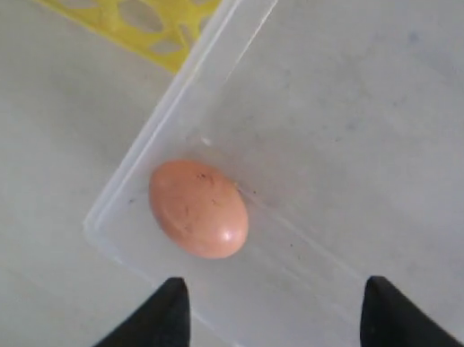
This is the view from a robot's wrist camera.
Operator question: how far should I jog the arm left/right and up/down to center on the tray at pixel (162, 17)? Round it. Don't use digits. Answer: Six centimetres to the left, eight centimetres up
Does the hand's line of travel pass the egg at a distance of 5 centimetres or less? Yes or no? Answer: Yes
